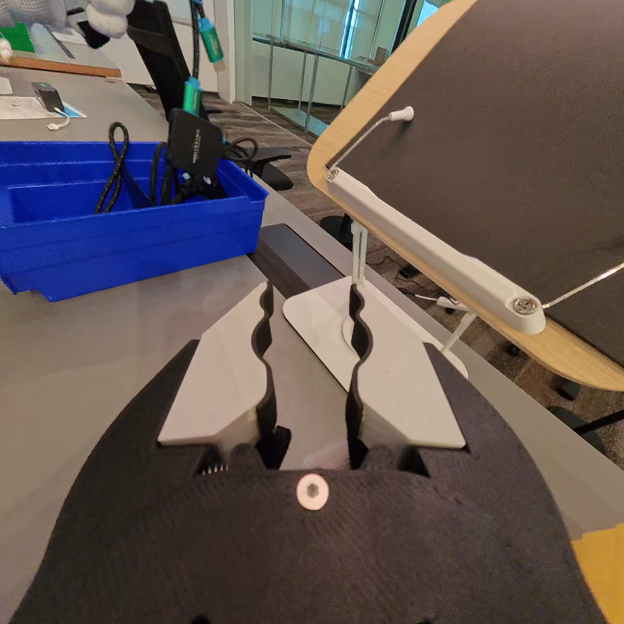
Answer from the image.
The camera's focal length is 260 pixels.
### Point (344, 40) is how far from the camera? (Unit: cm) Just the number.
473.7

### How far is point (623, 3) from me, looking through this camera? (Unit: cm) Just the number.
19.6

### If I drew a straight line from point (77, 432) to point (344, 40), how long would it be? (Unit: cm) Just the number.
679.4

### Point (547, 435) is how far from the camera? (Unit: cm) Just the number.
30.4

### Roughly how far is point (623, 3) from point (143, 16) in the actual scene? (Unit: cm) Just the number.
120.5

